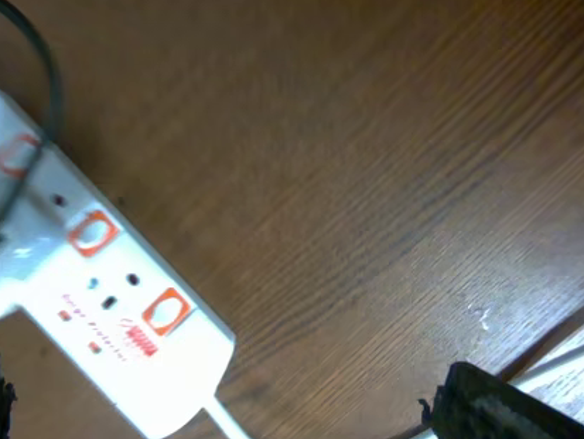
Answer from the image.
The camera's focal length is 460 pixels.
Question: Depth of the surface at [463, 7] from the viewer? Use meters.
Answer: 0.254 meters

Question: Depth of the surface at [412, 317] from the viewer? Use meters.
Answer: 0.260 meters

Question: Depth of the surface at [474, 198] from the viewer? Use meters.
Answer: 0.260 meters

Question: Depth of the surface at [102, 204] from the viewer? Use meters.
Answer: 0.223 meters

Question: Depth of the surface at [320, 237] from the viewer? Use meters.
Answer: 0.254 meters

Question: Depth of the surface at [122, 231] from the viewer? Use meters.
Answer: 0.224 meters

